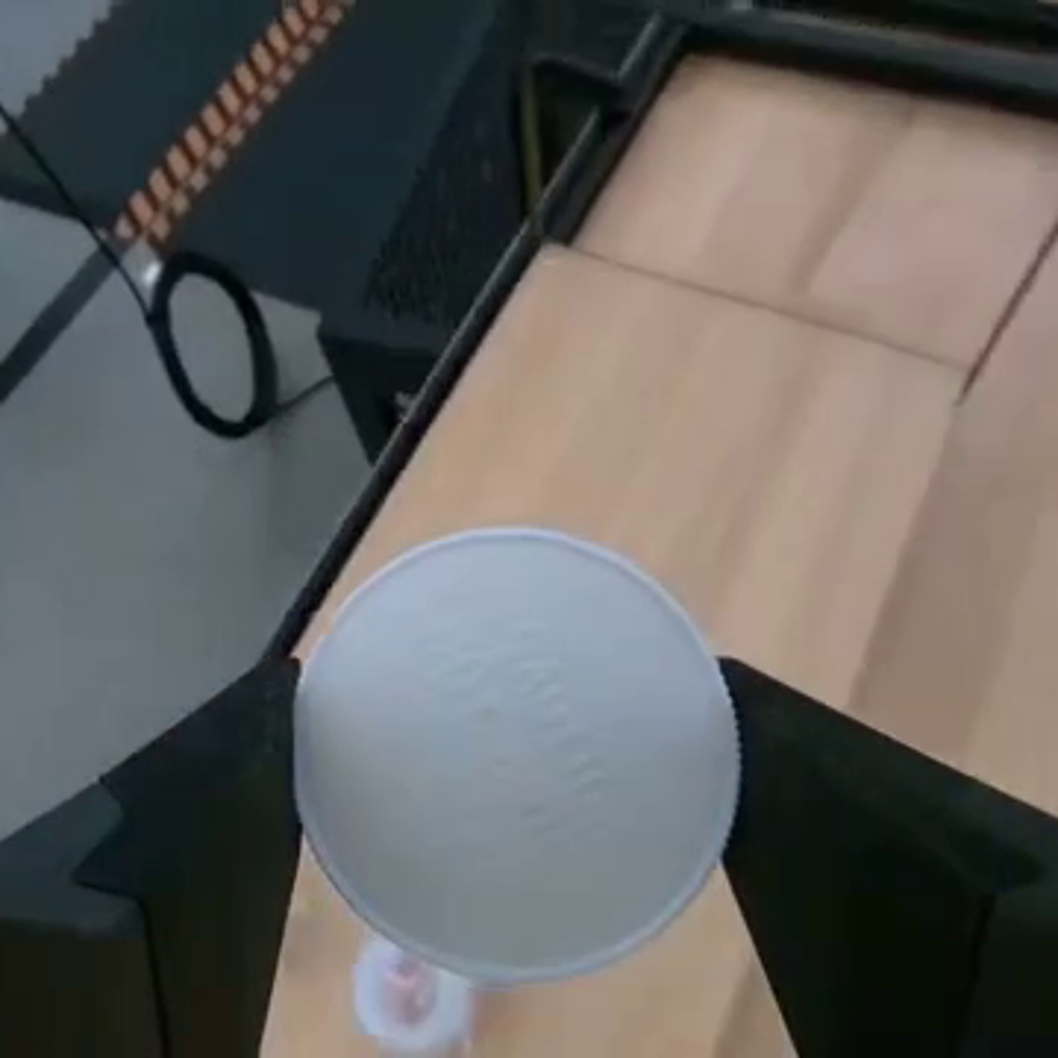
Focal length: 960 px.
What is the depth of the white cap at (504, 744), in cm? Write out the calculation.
Physical size ≈ 4.3 cm
Opposite edges: (354, 594), (674, 914)
Size in the image = √((674 - 354)² + (914 - 594)²) = 453 px
Distance = focal length · physical size / size in the image = 960 · 4.3 / 453 = 9.1 cm
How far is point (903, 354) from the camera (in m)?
0.385
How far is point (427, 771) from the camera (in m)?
0.090
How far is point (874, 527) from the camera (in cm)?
35.7
